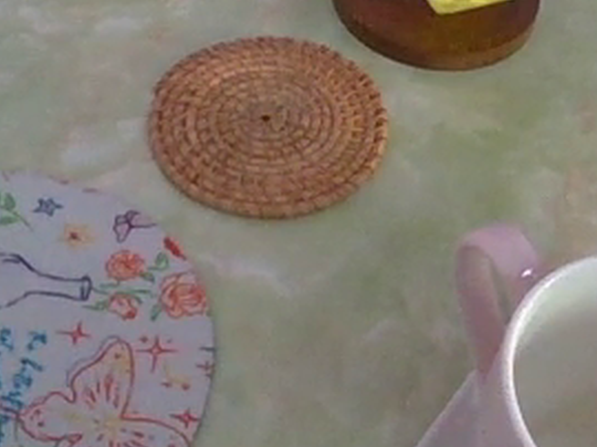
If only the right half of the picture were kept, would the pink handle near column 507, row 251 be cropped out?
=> no
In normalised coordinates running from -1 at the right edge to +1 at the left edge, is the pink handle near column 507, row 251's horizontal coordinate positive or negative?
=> negative
